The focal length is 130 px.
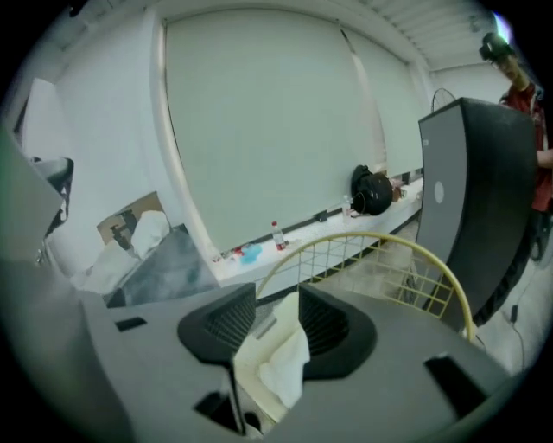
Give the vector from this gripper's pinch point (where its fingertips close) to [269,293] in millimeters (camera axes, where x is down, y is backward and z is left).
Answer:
(496, -775, 51)

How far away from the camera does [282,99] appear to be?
0.705m

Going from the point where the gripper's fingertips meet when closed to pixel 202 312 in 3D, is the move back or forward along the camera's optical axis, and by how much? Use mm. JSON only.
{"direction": "back", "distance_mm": 55}

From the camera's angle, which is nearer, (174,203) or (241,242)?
(174,203)

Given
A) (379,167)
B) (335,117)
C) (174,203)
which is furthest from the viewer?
(379,167)

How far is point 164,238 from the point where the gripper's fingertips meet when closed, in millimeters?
533

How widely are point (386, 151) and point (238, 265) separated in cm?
183.7

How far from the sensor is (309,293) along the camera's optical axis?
3.69 inches

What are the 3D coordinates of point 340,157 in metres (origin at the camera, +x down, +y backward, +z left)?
(-0.521, -0.983, -0.543)

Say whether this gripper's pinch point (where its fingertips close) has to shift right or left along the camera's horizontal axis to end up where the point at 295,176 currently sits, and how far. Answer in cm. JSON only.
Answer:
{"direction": "right", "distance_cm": 13.6}

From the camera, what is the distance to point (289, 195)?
92.0 cm

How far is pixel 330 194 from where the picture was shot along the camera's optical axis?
1040 mm

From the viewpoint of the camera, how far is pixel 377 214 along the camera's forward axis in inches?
37.28

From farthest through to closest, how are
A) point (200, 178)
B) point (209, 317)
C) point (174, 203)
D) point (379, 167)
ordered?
1. point (379, 167)
2. point (200, 178)
3. point (174, 203)
4. point (209, 317)

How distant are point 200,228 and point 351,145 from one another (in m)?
1.365

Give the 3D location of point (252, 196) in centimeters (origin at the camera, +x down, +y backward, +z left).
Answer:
(-14.6, -83.5, 15.8)

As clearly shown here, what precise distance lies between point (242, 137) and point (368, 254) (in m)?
1.375

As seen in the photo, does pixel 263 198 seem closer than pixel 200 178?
No

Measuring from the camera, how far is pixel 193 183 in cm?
68.9

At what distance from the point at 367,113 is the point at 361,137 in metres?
0.320

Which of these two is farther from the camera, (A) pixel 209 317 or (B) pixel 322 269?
(B) pixel 322 269

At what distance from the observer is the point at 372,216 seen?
974 mm

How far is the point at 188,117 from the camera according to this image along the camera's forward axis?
569mm

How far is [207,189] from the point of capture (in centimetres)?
72.9

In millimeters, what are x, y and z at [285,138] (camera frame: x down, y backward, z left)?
(-545, -801, -58)

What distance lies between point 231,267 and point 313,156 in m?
0.992

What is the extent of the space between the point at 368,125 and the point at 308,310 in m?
1.643
